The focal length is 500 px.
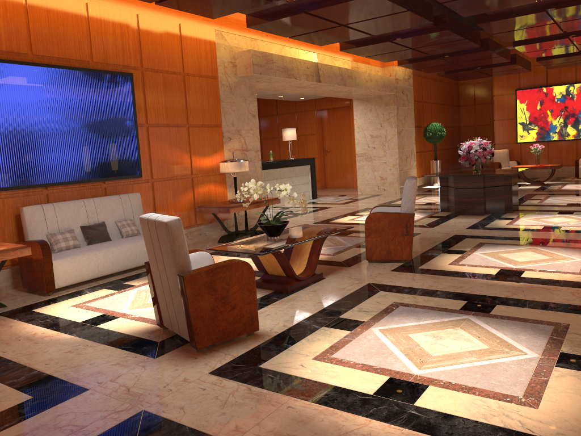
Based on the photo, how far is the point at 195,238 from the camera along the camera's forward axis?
811cm

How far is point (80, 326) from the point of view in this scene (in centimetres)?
426

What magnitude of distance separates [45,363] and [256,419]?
180 centimetres

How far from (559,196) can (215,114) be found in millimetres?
7672

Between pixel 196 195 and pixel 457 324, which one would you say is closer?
pixel 457 324

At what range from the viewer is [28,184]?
5816 millimetres

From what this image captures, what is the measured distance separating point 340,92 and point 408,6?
5.30 metres

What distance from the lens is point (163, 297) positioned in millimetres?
3816

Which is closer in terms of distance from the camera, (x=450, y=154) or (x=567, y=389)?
(x=567, y=389)

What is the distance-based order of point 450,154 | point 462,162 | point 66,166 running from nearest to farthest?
point 66,166 < point 462,162 < point 450,154

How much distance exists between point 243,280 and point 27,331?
2.01m

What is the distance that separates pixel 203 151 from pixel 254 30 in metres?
2.71

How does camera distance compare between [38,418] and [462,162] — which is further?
[462,162]

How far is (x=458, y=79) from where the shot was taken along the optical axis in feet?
52.7

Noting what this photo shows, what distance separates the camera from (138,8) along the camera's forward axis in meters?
7.18

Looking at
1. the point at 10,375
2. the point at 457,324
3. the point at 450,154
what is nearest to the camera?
the point at 10,375

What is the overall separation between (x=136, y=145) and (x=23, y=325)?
3229 millimetres

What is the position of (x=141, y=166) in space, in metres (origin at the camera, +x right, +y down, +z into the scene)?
(-2.13, -0.45, 7.19)

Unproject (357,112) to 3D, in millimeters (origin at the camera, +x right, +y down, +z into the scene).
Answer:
(1930, -2444, 14434)

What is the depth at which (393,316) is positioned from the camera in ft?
13.1

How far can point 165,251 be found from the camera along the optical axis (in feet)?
11.6

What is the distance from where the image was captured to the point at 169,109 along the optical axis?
7611mm

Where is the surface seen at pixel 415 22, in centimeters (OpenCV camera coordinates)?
(200, -281, 805)
